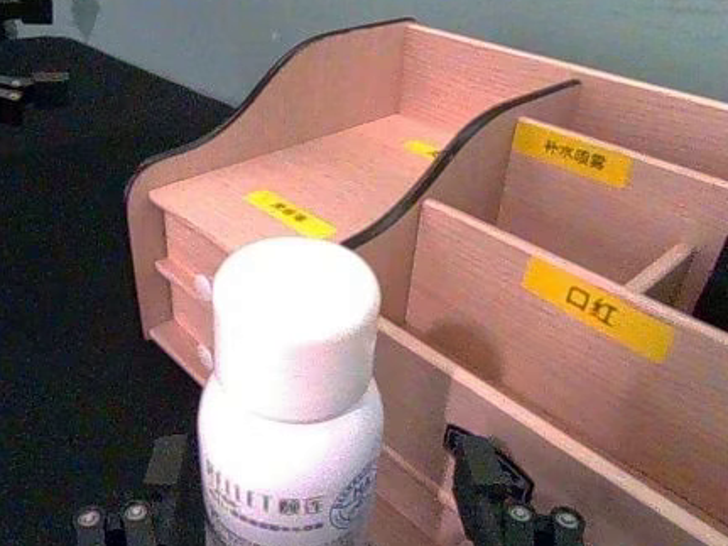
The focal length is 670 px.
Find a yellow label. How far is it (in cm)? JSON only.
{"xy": [556, 286], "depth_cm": 22.3}
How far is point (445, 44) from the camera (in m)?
0.360
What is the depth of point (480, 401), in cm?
18.9
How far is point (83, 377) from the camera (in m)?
0.318
